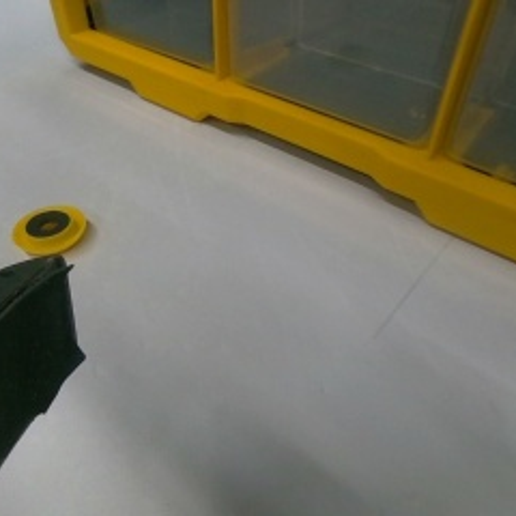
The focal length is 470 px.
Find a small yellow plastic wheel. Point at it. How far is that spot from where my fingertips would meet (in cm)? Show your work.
Where the fingertips would meet: pixel (300, 285), depth ≈ 11.2 cm
Small yellow plastic wheel: pixel (50, 228), depth ≈ 18.9 cm
Forward = object depth − fingertip depth = 18.9 − 11.2 = 7.7 cm
Right of the fingertips ≈ -9.5 cm
Down from the fingertips ≈ -1.8 cm
Total distance = √(forward² + right² + down²) = √(7.7² + (-9.5)² + (-1.8)²) = 12.4 cm
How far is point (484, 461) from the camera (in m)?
0.133
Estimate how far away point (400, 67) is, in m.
0.189
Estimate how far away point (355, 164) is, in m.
0.218
